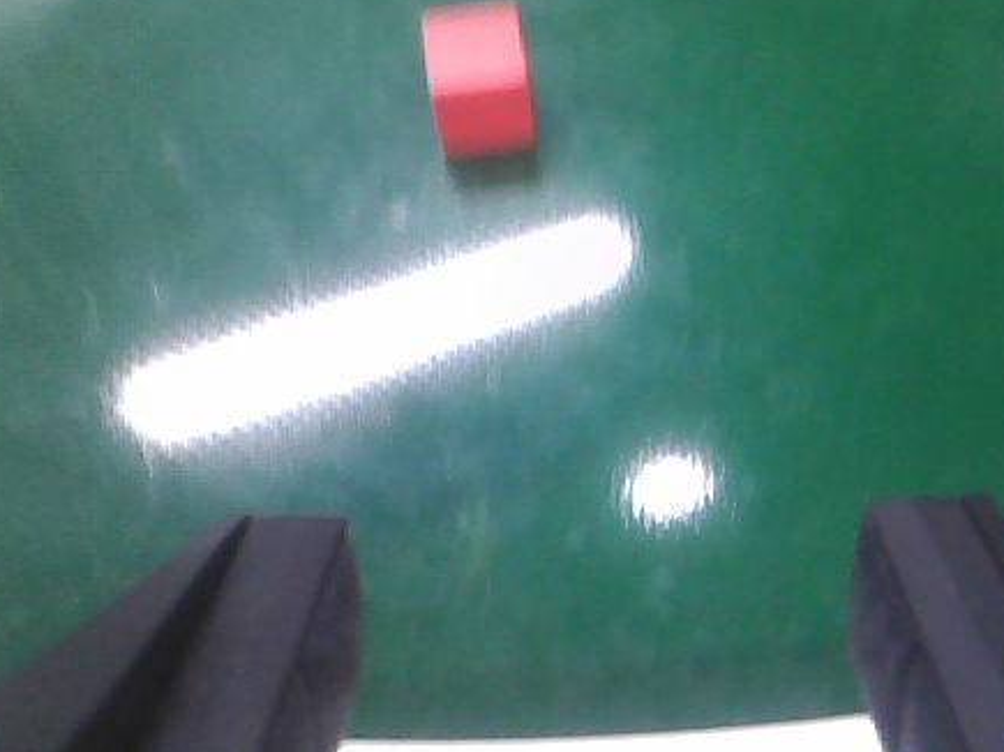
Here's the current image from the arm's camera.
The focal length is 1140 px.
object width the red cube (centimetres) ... 3.4
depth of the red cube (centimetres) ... 40.4
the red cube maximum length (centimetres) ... 5.3
